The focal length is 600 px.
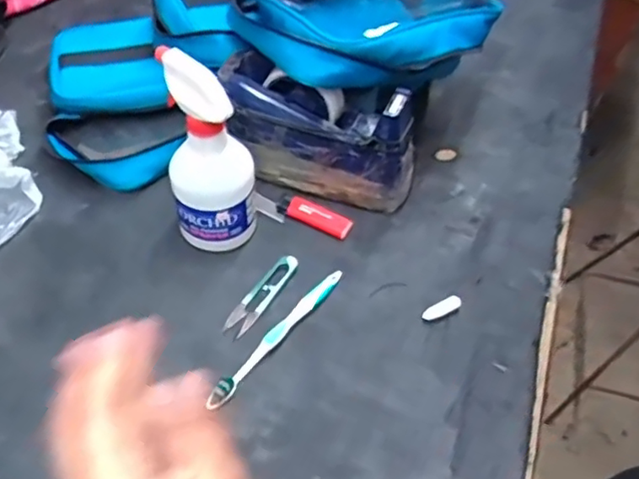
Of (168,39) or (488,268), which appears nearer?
(488,268)

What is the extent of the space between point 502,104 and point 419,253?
0.801ft

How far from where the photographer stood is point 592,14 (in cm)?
88.0

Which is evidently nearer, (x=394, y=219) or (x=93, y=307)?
(x=93, y=307)

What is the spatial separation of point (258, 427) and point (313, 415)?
4.7 cm

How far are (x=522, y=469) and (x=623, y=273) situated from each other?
1372mm

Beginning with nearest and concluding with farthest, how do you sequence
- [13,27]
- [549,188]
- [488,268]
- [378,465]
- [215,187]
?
1. [378,465]
2. [215,187]
3. [488,268]
4. [549,188]
5. [13,27]

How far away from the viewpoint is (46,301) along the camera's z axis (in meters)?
0.546

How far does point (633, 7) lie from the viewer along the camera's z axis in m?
1.226

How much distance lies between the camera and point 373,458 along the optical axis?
1.576ft

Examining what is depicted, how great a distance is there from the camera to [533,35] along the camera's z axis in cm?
84.6

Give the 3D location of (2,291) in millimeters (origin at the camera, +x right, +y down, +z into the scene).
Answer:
(-303, 50, 550)

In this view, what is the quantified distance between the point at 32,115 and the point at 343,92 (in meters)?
0.382

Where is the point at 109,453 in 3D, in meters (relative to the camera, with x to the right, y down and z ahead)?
(-0.092, 0.094, 0.254)

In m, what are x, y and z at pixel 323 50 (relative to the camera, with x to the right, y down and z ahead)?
(0.003, -0.170, 0.551)

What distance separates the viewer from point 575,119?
0.745 metres

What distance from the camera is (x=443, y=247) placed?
24.45 inches

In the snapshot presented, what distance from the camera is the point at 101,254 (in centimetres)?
58.5

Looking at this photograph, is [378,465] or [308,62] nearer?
[378,465]

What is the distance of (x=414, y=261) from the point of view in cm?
60.7

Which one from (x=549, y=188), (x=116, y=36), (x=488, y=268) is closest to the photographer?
(x=488, y=268)

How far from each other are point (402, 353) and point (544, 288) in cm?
15.8

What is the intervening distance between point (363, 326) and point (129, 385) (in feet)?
1.019
